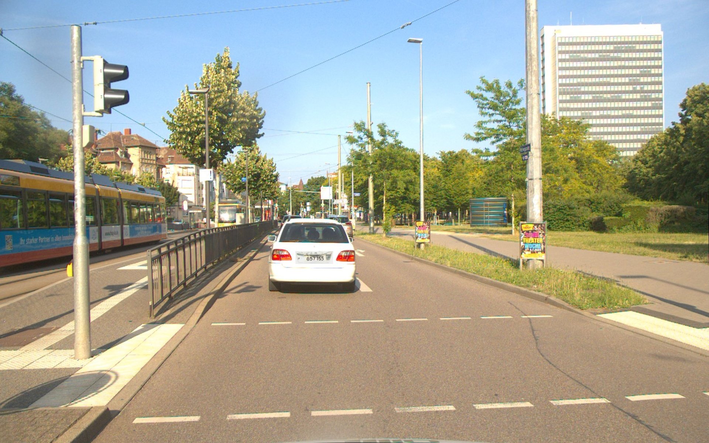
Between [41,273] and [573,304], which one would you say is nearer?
[573,304]

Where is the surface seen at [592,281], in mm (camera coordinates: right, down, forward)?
(4619, 1194, 11841)

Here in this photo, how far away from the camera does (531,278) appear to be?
13132 mm

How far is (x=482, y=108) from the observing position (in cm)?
3557

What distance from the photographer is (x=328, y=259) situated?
11221mm

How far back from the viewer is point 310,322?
881cm

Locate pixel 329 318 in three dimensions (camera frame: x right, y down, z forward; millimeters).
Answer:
(-478, 1456, 9107)

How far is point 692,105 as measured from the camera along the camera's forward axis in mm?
63909

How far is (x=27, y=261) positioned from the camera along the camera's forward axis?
733 inches

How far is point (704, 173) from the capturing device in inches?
2235

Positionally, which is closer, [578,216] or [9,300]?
[9,300]

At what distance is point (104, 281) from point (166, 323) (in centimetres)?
468

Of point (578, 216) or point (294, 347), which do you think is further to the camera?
point (578, 216)

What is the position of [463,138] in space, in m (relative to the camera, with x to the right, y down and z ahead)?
(6.15, -4.48, 35.47)

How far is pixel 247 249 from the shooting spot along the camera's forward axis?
989 inches

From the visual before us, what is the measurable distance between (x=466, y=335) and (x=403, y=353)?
1.36 meters

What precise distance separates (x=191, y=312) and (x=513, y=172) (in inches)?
1063

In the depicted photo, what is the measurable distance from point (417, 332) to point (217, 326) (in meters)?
2.85

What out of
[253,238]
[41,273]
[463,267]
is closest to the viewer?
[463,267]

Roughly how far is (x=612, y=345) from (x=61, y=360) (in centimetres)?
620

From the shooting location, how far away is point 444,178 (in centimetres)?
7937

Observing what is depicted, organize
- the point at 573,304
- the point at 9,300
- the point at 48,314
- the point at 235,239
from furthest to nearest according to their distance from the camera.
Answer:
the point at 235,239 → the point at 9,300 → the point at 573,304 → the point at 48,314

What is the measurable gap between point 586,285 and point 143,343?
838cm
